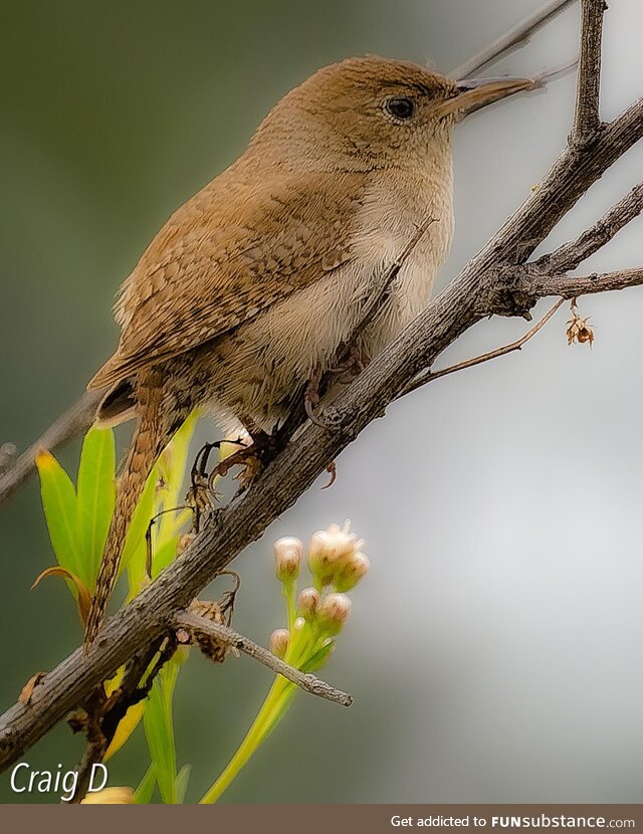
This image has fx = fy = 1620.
Operator: How far back from the lens is the brown bird?
Options: 136 mm | 555 mm | 275 mm | 1118 mm
Robot: 275 mm
Operator: How far back from the lens is the spot at [205, 21]?
Options: 348 mm | 579 mm
Robot: 348 mm
Operator: How far back from the lens is the spot at [426, 699]?
Options: 328 mm | 191 mm | 562 mm
Robot: 328 mm
Operator: How far back from the lens is the spot at [309, 280]?
Options: 568 mm | 275 mm | 64 mm | 133 mm
Robot: 275 mm
Operator: How far back from the lens is the spot at [375, 136]?
Options: 212 mm | 302 mm
Robot: 302 mm
Operator: I need the actual distance from the brown bird seen at [286, 261] to the spot at [205, 21], not the on-screen one.
Options: 396 mm | 95 mm | 194 mm | 806 mm
Robot: 95 mm
Operator: For the log: distance between the spot at [309, 280] and the spot at [426, 699]?
Options: 99 mm | 55 mm
Robot: 99 mm
